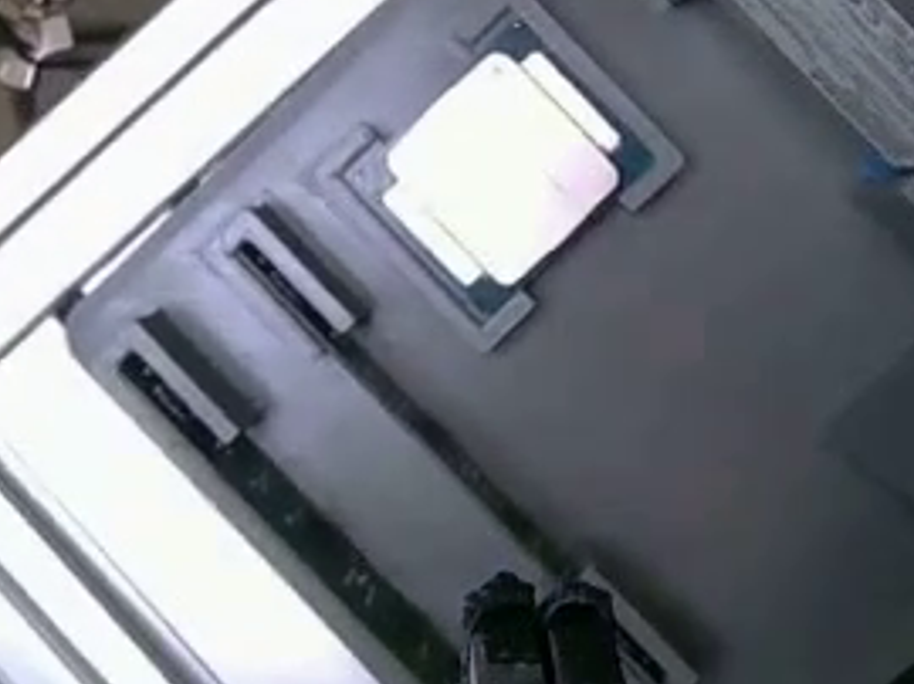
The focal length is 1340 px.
What's the distance to the square silver processor located at (506, 167) from the camera position? A rough figure will do. Tell me briefly.
The camera is 30 cm from the square silver processor located at (506, 167).
What's the grasp width for the square silver processor located at (506, 167)? A rough figure will do. Tell me briefly.
That'd be about 5 cm.
